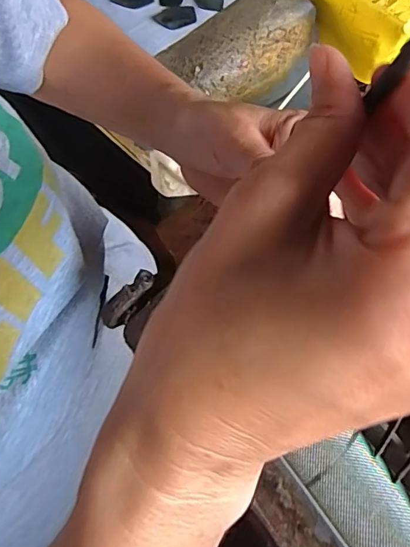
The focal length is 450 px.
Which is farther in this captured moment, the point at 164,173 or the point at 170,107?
the point at 164,173

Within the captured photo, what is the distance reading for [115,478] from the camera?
13.2 centimetres

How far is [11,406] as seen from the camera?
288mm

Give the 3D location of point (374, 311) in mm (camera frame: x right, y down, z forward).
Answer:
(31, 6, 82)

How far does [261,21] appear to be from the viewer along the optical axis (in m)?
0.541

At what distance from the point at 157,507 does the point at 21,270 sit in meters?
0.171

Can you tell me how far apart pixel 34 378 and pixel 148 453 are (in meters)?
0.193

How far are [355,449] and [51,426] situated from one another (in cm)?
19.8

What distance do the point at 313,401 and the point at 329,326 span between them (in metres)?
0.019

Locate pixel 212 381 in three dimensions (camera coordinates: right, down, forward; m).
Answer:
(0.003, 0.021, 0.107)

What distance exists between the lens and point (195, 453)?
11.9 centimetres

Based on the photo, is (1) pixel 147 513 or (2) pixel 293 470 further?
(2) pixel 293 470

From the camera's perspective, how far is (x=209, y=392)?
0.108 metres

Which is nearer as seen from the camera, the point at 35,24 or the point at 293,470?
the point at 293,470

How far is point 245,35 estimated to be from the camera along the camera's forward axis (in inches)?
21.29

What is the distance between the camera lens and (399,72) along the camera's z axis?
0.108m

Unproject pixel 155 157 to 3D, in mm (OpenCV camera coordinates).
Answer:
(-62, -161, 607)

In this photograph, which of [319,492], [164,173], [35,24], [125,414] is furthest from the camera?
[164,173]

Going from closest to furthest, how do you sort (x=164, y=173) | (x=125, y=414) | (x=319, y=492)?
1. (x=125, y=414)
2. (x=319, y=492)
3. (x=164, y=173)

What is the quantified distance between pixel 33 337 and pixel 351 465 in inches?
7.18

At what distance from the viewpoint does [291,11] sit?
55.0 centimetres

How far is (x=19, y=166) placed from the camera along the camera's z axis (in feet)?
0.823

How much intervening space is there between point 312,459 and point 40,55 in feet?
0.962
